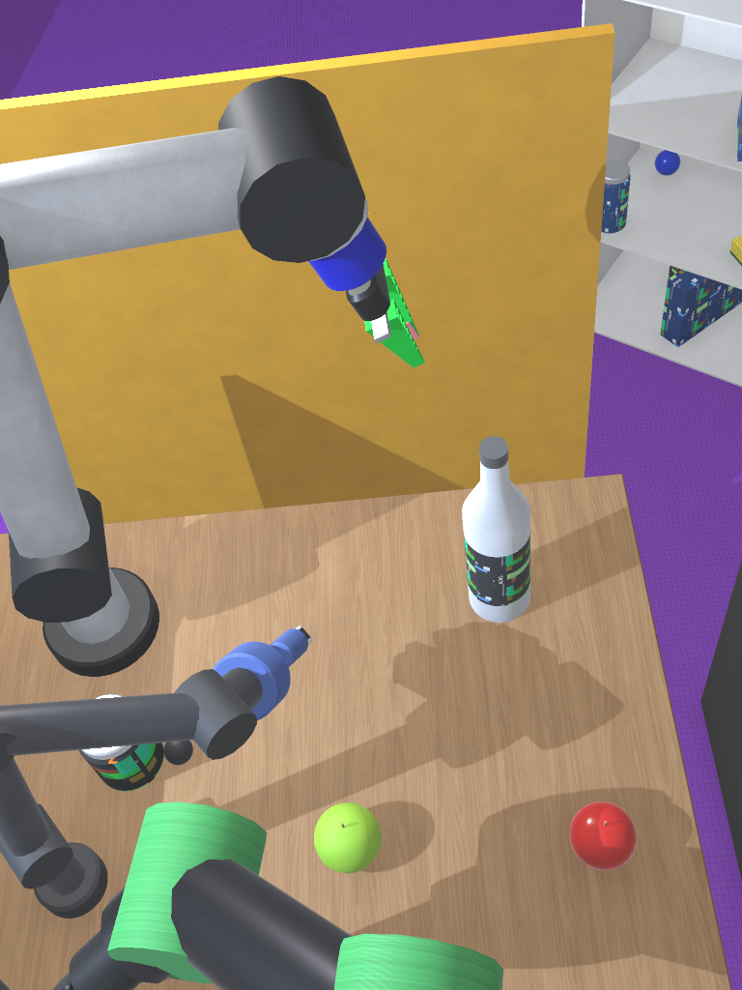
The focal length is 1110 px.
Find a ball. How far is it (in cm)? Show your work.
Location: (178, 751)
Opposite edges: (164, 752), (192, 752)
Span in pixels = 192 − 164 = 28 px
Actual span ≈ 3.2 cm
Distance from the camera = focal length × actual span ÷ span in pixels = 1110 × 3.2 ÷ 28 = 126.9 cm
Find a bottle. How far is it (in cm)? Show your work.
Location: (497, 538)
Opposite edges: (464, 529), (529, 529)
Span in pixels = 529 − 464 = 65 px
Actual span ≈ 7.2 cm
Distance from the camera = focal length × actual span ÷ span in pixels = 1110 × 7.2 ÷ 65 = 123.0 cm
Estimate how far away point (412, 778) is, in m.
1.26
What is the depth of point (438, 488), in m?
2.00
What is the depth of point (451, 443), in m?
1.89
